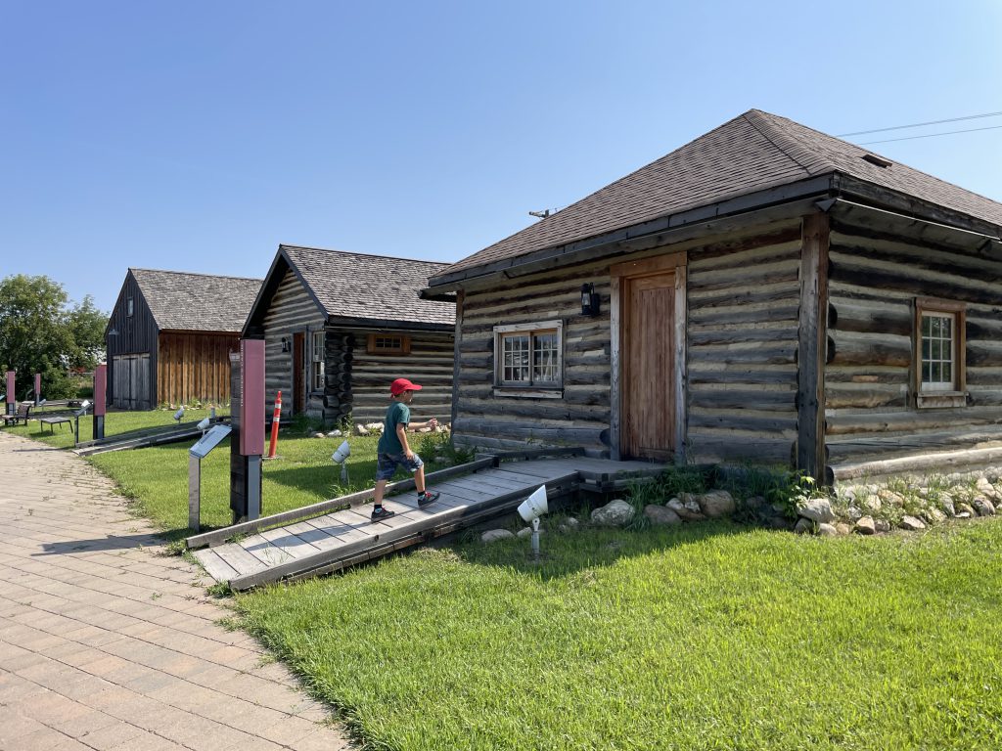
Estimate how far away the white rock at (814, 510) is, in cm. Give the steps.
Endpoints: (797, 512), (833, 512)
Real size: about 35.5 cm
Size in the image = 833 - 797 = 36 px
Focal length: about 680 px
Distance = focal length * real size / size in the image = 680 * 35.5 / 36 = 670.6 cm
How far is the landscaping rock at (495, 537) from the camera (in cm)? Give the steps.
Endpoints: (480, 538), (513, 533)
Real size: about 32.4 cm
Size in the image = sqrt((513 - 480)^2 + (538 - 533)^2) = 33 px
Distance = focal length * real size / size in the image = 680 * 32.4 / 33 = 667.6 cm
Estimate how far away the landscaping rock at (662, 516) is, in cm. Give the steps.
Endpoints: (643, 514), (680, 518)
Real size: about 38.0 cm
Size in the image = sqrt((680 - 643)^2 + (518 - 514)^2) = 37 px
Distance = focal length * real size / size in the image = 680 * 38.0 / 37 = 698.4 cm
